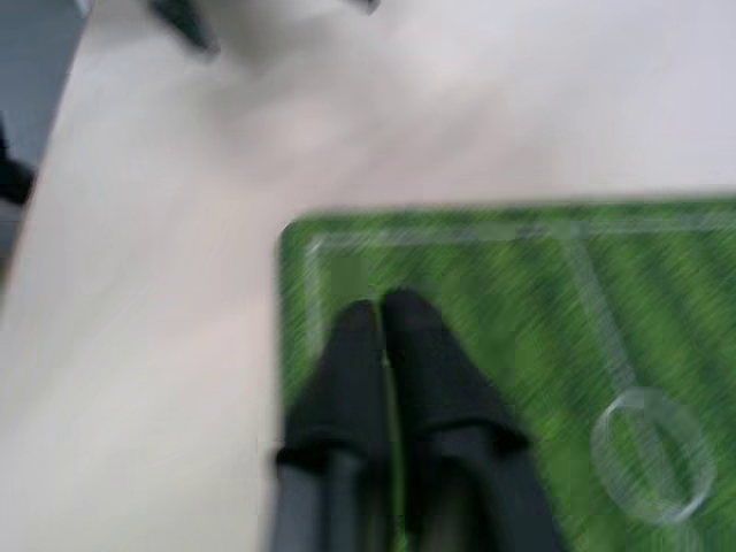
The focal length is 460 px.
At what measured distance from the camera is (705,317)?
16.3cm

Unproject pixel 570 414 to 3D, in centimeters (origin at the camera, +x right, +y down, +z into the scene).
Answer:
(6.7, 4.5, 14.4)

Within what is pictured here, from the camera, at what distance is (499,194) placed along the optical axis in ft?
0.62

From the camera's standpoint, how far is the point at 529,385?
0.15 meters

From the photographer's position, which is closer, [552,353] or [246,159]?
[552,353]

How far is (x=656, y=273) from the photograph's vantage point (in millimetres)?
172

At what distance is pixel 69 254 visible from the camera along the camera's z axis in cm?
16.8

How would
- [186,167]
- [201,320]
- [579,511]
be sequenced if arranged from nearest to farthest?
[579,511]
[201,320]
[186,167]

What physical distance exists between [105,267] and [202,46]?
0.09 m

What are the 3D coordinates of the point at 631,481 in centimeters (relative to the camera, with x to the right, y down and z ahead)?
(8.1, 6.2, 13.5)

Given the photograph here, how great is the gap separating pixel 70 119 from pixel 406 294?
0.20m

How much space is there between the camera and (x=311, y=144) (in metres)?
0.20

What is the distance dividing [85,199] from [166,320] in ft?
0.22

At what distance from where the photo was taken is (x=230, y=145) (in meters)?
0.20

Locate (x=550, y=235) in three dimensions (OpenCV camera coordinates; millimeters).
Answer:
(74, -16, 178)

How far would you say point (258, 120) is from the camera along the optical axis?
0.21 metres

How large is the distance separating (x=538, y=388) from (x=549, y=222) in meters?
0.07

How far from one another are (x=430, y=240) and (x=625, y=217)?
0.270 ft

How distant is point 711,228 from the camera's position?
0.18m

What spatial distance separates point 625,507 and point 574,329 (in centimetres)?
5.6

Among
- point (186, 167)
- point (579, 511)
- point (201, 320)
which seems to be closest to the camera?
point (579, 511)

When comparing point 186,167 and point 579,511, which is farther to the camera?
point 186,167

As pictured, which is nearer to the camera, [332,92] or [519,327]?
[519,327]
